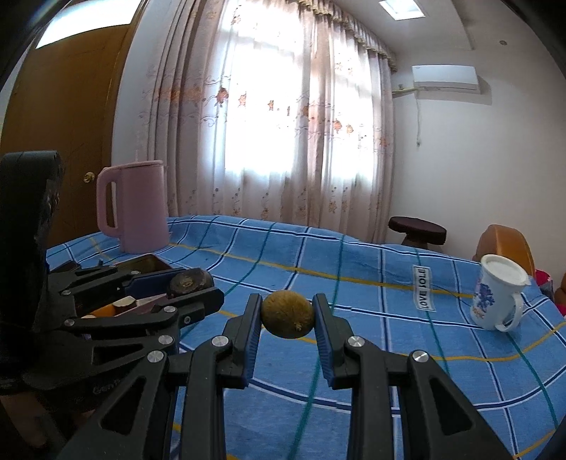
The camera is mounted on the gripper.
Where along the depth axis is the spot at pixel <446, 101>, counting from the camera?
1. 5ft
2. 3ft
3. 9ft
1
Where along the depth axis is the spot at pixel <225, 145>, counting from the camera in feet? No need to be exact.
3ft
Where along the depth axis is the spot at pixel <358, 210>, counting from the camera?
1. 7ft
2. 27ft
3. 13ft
1
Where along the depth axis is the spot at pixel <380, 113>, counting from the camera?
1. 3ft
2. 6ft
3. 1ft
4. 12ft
2
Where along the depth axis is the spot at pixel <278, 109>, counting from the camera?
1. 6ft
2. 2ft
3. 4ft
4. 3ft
3
